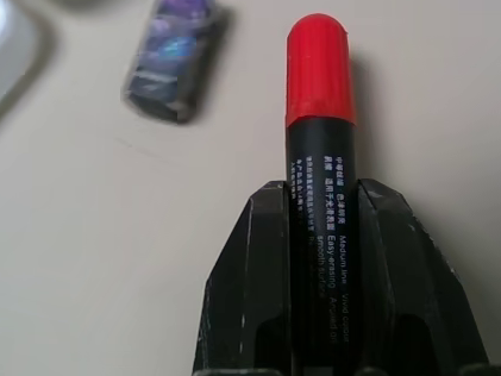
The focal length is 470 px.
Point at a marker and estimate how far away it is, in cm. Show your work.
Position in the image: (321, 179)
Opposite edges: (292, 199), (356, 197)
Span in pixels = sqrt((356 - 292)^2 + (199 - 197)^2) = 64 px
Physical span ≈ 1.5 cm
Distance = focal length * physical span / span in pixels = 470 * 1.5 / 64 = 11.0 cm
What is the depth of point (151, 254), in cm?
13.3
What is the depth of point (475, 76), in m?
0.14
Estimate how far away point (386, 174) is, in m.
0.13
